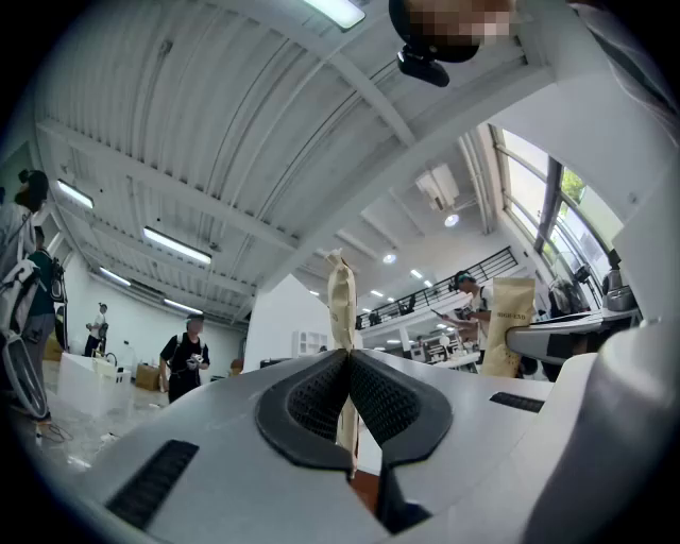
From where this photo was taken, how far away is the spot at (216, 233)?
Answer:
About 199.6 centimetres.
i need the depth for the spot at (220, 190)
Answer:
About 149.8 centimetres.
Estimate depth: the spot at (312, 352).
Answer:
About 380.9 centimetres.
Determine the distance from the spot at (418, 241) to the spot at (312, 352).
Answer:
About 620.2 centimetres.
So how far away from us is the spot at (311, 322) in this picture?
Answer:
About 435.3 centimetres.
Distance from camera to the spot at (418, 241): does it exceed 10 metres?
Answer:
No.
